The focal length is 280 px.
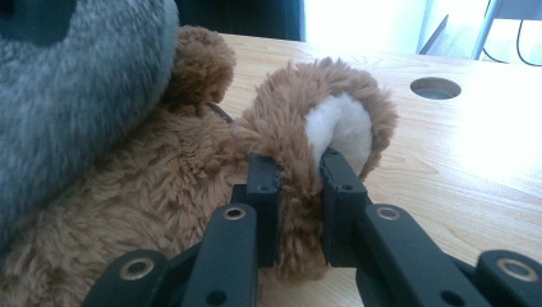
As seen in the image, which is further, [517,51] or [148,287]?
[517,51]

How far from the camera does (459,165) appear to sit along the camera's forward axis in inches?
8.59

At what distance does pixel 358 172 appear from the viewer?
131 millimetres

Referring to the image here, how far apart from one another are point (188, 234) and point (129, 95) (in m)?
0.061

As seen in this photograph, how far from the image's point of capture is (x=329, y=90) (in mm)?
107

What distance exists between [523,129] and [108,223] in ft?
1.035

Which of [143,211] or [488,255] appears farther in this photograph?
[143,211]

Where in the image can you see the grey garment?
[69,96]

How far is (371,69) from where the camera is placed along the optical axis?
0.357 meters

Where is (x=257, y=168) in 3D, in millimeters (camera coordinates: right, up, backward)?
(-4, -5, -87)

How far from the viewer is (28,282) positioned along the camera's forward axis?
0.102 m

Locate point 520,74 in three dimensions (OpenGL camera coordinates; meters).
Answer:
(0.276, 0.086, -0.304)

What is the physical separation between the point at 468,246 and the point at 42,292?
8.53 inches

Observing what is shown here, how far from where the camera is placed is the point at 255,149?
9.5 cm

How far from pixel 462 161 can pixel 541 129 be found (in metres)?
0.084

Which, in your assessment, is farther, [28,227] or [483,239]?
[483,239]

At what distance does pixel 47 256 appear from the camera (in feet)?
0.343

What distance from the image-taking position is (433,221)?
184mm
